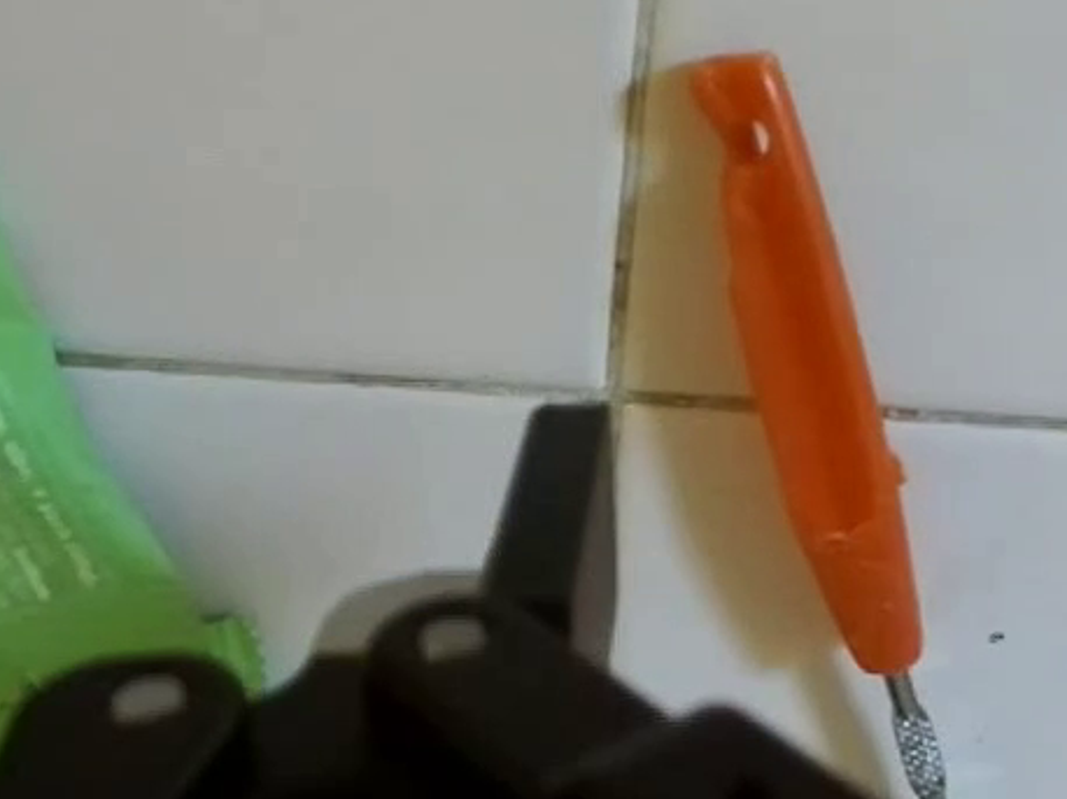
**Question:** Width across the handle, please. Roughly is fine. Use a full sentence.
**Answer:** From the image, the width of the handle is estimated at 18 millimeters.

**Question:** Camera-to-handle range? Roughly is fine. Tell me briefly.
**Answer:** The depth of the handle is 249 millimeters.

